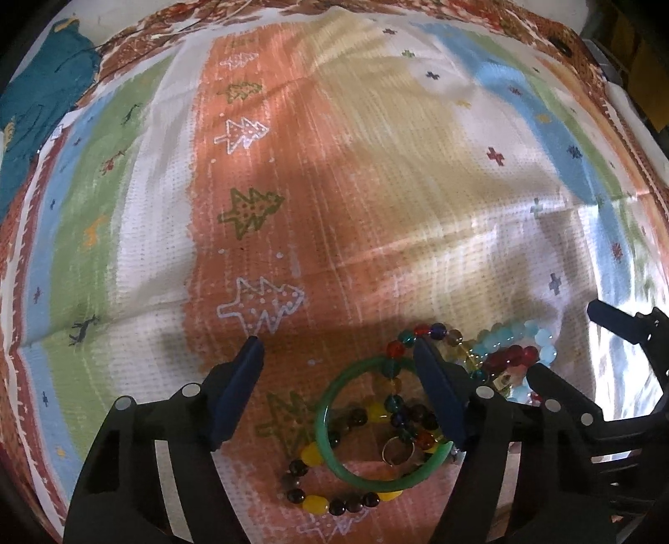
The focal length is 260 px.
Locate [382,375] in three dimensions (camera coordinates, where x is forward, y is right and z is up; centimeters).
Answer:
(12.4, 2.2, -5.1)

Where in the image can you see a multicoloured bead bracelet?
[422, 331]

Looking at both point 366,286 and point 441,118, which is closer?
point 366,286

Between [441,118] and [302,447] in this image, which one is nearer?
[302,447]

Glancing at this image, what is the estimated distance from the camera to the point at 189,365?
0.113m

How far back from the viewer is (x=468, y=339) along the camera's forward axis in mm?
129

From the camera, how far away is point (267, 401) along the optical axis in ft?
0.382

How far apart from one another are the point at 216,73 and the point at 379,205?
236 mm

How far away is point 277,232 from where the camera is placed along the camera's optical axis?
5.58 inches

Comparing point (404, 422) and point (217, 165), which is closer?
point (404, 422)

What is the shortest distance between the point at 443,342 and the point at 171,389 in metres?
0.151

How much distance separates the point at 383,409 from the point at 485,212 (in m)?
0.128

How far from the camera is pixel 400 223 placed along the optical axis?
0.451ft

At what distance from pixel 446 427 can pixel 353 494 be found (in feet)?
0.259

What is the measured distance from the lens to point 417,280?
13.0 cm

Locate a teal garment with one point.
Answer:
(38, 105)

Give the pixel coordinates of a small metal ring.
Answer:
(397,450)

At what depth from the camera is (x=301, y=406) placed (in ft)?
0.388

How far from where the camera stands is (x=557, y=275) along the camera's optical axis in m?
0.136

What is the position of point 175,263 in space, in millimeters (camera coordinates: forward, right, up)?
(134, -100, 7)

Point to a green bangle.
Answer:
(335,440)
